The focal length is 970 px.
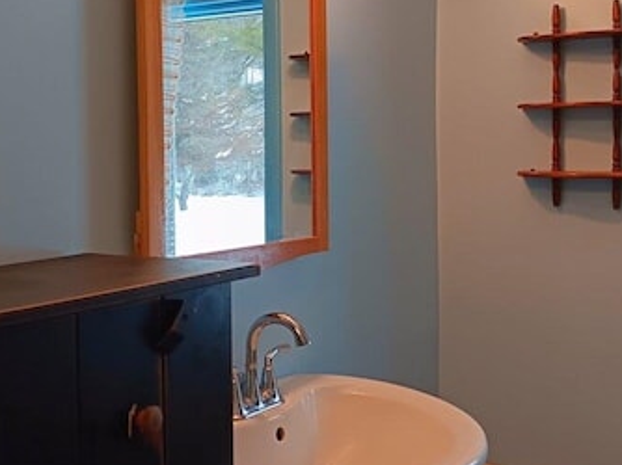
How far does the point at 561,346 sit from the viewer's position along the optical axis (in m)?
2.53

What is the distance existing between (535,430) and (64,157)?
1.54 m

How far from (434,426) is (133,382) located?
0.83 meters

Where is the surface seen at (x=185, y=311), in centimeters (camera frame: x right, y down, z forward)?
(-17, 10, 130)

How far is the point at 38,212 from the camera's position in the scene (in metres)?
1.56

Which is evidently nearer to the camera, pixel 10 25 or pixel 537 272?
pixel 10 25

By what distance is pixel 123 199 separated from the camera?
1.70 m

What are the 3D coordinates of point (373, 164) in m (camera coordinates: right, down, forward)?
(0.15, -0.17, 2.39)

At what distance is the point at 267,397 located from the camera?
6.26 ft

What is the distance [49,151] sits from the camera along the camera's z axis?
5.17ft

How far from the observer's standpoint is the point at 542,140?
2497mm

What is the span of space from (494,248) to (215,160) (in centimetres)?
103

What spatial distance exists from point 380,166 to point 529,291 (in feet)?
1.75

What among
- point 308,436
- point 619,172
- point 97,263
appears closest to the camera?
point 97,263

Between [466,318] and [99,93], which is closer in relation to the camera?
[99,93]

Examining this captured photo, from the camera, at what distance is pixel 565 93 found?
8.01ft

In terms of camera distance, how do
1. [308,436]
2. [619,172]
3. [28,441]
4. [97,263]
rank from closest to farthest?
[28,441], [97,263], [308,436], [619,172]

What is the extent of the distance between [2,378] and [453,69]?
1804mm

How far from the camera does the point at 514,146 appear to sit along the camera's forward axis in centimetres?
254

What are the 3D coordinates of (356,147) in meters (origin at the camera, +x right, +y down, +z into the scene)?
(0.11, -0.20, 2.32)

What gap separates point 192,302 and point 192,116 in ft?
1.88

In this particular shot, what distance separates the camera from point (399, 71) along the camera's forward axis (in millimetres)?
2478
